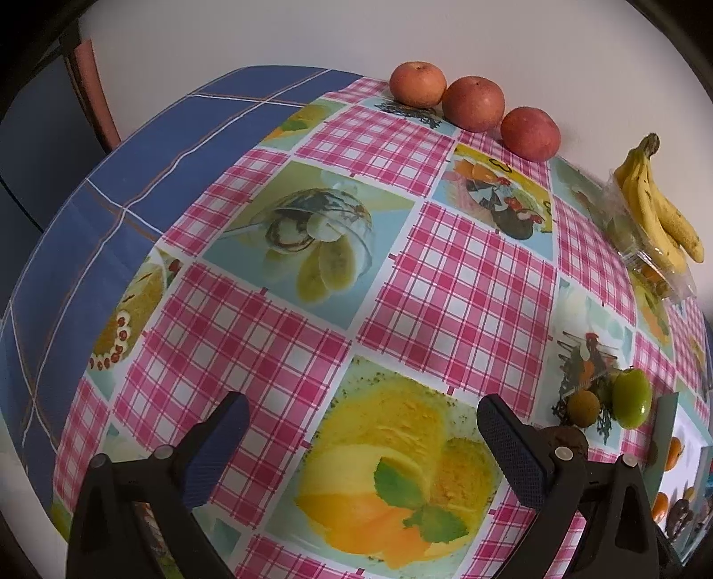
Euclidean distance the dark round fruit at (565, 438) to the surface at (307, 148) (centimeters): 29.5
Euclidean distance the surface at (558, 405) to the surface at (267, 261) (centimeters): 21.9
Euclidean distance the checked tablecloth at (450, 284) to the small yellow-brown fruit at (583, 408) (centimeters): 12.6
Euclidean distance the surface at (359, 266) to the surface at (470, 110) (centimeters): 24.3
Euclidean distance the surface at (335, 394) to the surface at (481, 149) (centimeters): 28.7
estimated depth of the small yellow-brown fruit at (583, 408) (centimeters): 12.6
